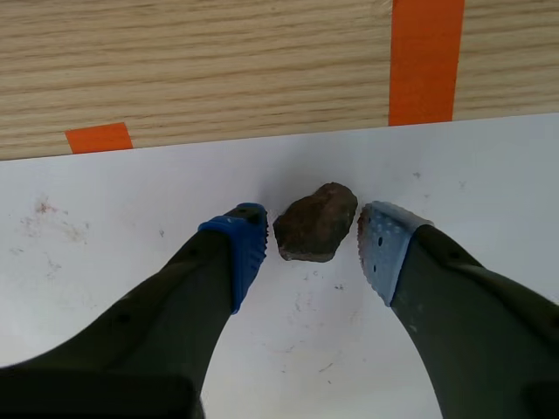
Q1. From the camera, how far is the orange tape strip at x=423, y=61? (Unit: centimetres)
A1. Somewhere near 10.1 centimetres.

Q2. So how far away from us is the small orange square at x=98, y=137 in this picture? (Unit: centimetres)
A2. It's about 10.9 centimetres away.

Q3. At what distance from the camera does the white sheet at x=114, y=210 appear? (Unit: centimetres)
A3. About 11.8 centimetres from the camera.

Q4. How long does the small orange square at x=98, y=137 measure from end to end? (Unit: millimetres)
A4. I'd say 20 millimetres.

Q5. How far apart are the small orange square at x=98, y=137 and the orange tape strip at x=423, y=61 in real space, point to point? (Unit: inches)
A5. approx 4.0 inches

